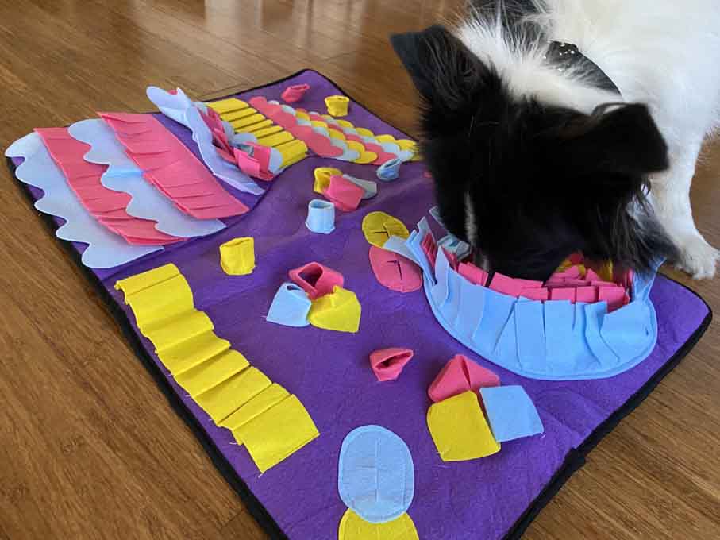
How far away does the rolled pink felt tube near (316, 279) sit from the point where this was shot?
Answer: 103.5 cm
How much distance separates the camera from the blue felt square near (510, 413)?
Answer: 87.5 cm
How far off is the rolled blue felt tube near (290, 306) from whoever took this picture?
Answer: 96.7 cm
